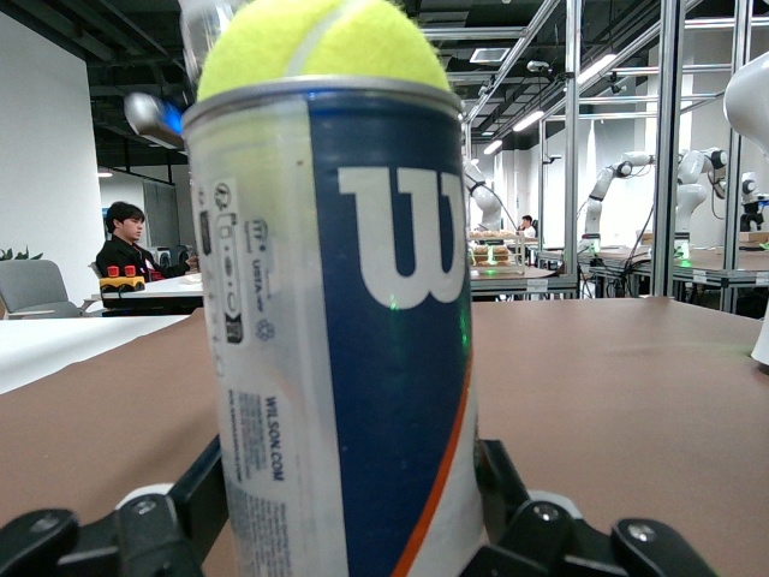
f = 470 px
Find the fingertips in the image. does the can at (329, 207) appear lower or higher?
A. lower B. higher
B
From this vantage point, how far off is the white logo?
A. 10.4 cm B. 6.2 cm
A
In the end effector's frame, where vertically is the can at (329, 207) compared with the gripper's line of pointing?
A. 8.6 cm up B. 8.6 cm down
A
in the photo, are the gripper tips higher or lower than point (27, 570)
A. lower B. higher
B
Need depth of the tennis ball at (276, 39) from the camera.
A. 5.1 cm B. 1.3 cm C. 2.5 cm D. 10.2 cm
D
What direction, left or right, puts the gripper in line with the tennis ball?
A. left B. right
A
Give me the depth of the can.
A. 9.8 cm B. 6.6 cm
A
